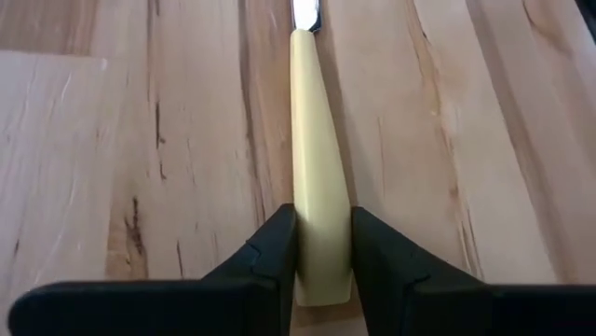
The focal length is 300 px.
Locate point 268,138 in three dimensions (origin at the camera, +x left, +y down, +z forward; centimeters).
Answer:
(1.0, -1.0, 9.4)

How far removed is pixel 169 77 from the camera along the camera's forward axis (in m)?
0.096

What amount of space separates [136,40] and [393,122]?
91mm

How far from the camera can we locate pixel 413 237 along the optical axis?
0.101 m

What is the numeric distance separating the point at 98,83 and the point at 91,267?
53 mm

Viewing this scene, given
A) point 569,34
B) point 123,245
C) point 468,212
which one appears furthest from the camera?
point 569,34

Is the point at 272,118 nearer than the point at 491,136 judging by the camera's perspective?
Yes

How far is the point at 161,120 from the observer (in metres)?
0.092

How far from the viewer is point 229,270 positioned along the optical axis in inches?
2.46

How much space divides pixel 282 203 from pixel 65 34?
0.085 metres

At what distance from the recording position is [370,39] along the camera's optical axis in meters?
0.119

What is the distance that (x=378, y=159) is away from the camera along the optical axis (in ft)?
0.341

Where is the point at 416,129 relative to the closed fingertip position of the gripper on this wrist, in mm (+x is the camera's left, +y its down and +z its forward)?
(-33, -34, 2)

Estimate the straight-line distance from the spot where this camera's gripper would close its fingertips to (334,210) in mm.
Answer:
23

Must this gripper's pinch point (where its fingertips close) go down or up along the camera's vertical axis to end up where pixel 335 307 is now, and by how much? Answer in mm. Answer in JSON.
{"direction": "down", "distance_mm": 21}

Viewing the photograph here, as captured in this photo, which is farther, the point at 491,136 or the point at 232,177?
the point at 491,136

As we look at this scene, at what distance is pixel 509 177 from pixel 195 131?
0.117m

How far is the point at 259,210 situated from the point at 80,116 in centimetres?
5.8

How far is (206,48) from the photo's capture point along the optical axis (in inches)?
4.02

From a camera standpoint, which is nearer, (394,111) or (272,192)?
(272,192)

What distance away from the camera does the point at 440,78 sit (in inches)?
4.85

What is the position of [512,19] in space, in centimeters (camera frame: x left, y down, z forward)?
(-10.3, -7.3, 14.4)

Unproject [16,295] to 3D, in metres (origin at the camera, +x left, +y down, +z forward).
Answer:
(0.069, 0.030, 0.073)

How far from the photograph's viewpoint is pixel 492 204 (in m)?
0.111

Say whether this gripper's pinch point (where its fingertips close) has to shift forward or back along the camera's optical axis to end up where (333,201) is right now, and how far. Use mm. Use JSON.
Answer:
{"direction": "back", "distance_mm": 21}

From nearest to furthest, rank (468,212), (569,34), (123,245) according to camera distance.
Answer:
(123,245), (468,212), (569,34)

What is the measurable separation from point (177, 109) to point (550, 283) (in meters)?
0.145
